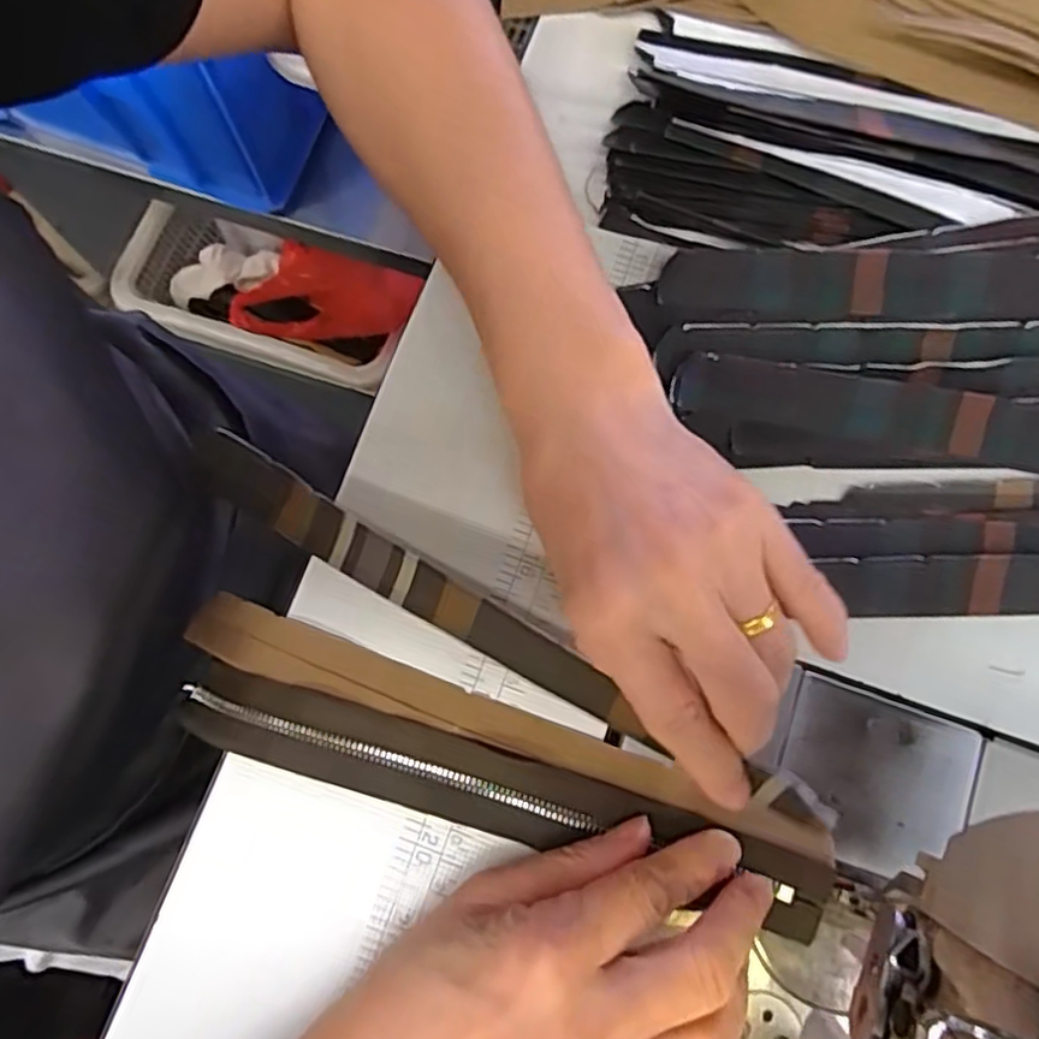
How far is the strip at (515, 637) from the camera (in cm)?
25.9
